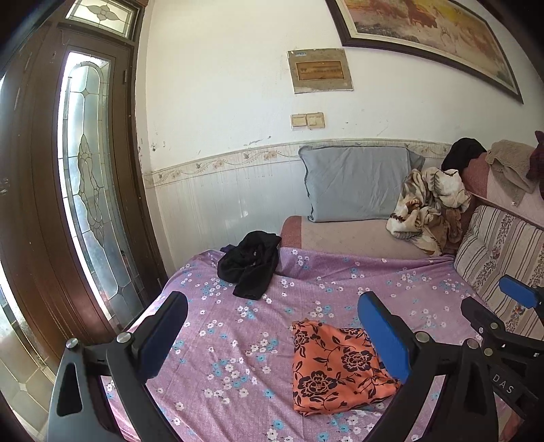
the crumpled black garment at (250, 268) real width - 25 cm
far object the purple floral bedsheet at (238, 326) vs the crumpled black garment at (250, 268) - the crumpled black garment
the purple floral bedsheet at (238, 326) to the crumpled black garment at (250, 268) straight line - 27 cm
